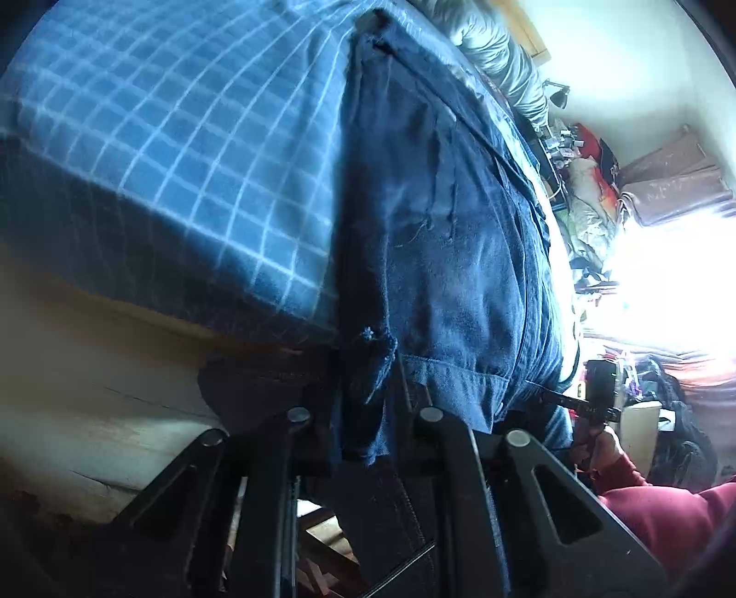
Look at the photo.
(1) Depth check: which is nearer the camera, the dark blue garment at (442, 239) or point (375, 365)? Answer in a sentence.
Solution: Between the dark blue garment at (442, 239) and point (375, 365), the lens is nearest to point (375, 365).
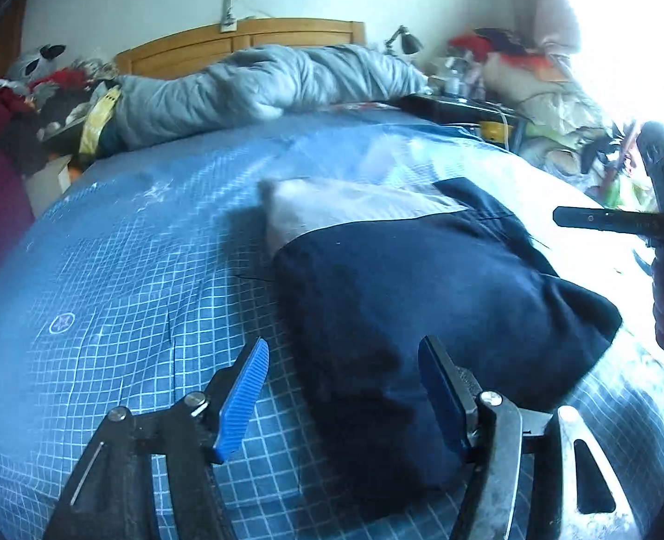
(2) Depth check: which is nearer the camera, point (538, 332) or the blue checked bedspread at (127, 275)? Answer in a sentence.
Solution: Between point (538, 332) and the blue checked bedspread at (127, 275), the lens is nearest to point (538, 332).
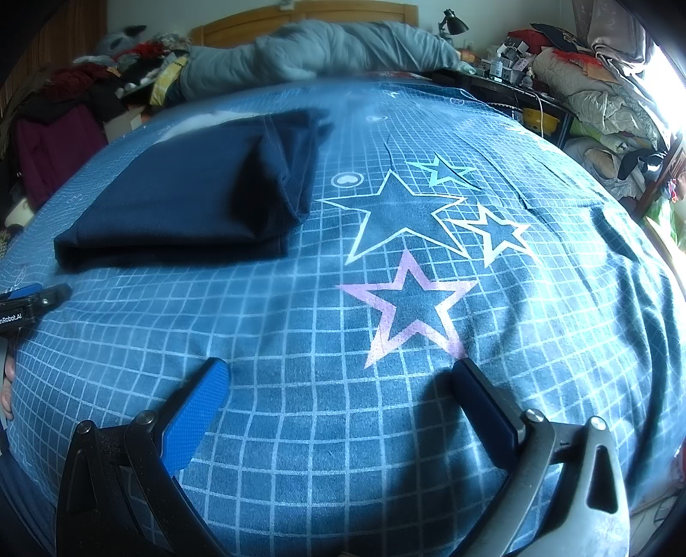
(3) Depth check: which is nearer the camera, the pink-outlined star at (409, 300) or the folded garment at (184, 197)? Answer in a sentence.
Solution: Between the pink-outlined star at (409, 300) and the folded garment at (184, 197), the lens is nearest to the pink-outlined star.
